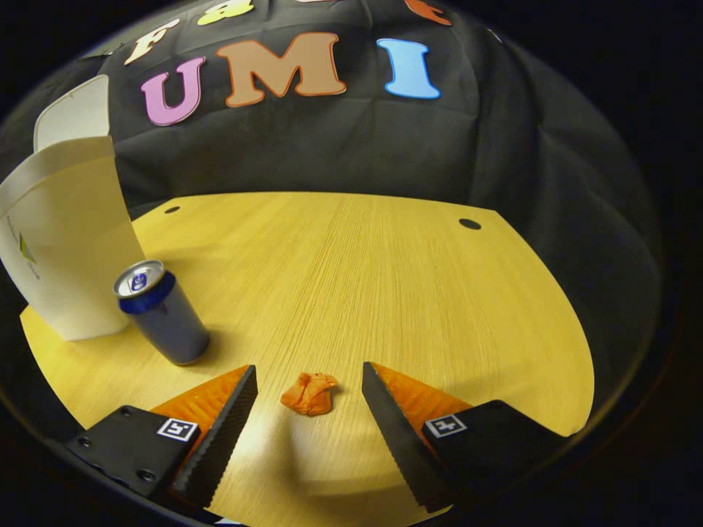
Depth-wise, of the spot at <285, 462> and the spot at <482, 315>, the nearer is the spot at <285, 462>.
From the spot at <285, 462> to the spot at <179, 298> it is 17.9 centimeters.
A straight line from the spot at <399, 382> to the spot at <482, 315> would be 21.2 centimeters long.
The camera sees the spot at <436, 194> at a depth of 72.3 centimeters.
Between the spot at <399, 382> and the spot at <170, 233>, the one lying at greater depth is the spot at <170, 233>.
The difference in camera distance, the spot at <148, 179> minus the spot at <179, 298>, is 47.8 centimeters.
